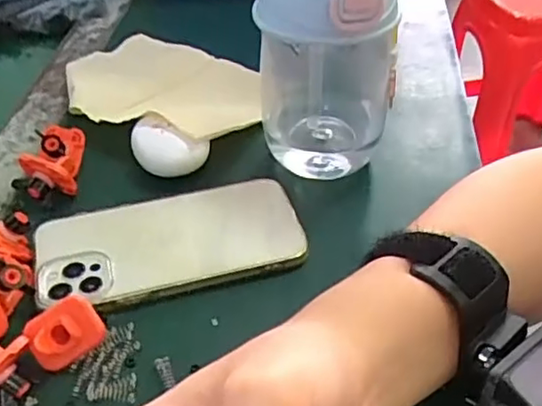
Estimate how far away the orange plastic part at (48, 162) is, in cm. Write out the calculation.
Edge pixels: (59, 125), (59, 192)
True span across the line of sight ≈ 4.2 cm
Span in the image = 192 - 125 = 67 px
Focal length ≈ 630 px
Distance = focal length × true span / span in the image = 630 × 4.2 / 67 = 39.5 cm
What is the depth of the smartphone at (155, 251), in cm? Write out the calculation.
Edge pixels: (36, 274), (300, 221)
True span across the line of sight ≈ 15.2 cm
Span in the image = √((300 - 36)² + (274 - 221)²) = 269 px
Distance = focal length × true span / span in the image = 630 × 15.2 / 269 = 35.6 cm
